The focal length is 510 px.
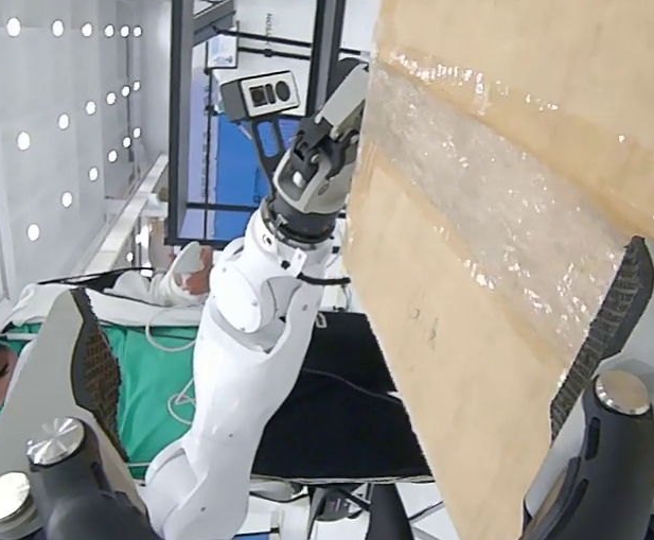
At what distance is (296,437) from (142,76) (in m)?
6.072

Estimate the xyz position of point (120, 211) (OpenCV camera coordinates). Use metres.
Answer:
(-2.437, -0.677, 6.124)

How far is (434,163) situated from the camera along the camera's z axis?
9.06 inches

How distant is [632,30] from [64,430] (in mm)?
140

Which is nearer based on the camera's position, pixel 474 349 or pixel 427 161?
pixel 474 349

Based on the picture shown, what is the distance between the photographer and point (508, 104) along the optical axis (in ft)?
0.539

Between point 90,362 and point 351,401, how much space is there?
36.28 inches

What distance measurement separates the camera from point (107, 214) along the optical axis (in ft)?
20.058

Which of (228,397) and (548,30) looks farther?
(228,397)

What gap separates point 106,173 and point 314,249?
246.06 inches

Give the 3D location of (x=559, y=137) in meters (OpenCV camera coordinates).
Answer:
(0.065, -0.038, 0.137)

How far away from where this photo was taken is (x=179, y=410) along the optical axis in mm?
888

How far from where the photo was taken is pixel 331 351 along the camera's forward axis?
3.433ft

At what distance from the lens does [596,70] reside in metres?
0.120

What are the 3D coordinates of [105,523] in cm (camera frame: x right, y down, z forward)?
(-2.9, 3.3, 7.1)

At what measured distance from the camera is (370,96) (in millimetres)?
324

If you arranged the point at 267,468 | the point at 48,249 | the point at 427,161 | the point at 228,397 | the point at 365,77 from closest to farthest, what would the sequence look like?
the point at 427,161 → the point at 365,77 → the point at 228,397 → the point at 267,468 → the point at 48,249

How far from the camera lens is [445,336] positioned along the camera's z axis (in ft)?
0.711

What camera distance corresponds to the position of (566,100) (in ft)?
0.436

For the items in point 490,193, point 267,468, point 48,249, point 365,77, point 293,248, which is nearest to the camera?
point 490,193

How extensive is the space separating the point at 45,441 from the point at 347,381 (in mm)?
945
